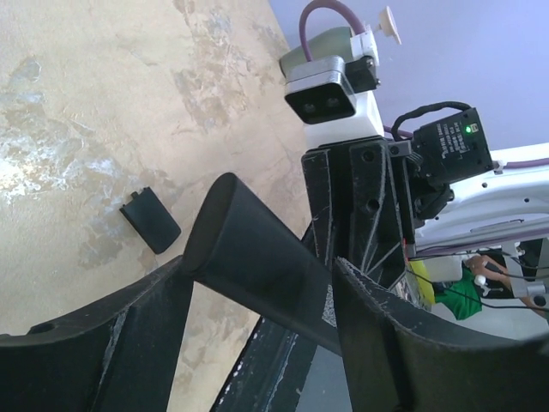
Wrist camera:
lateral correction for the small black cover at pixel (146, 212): Left by 11 cm.
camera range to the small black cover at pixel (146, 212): 31 cm.
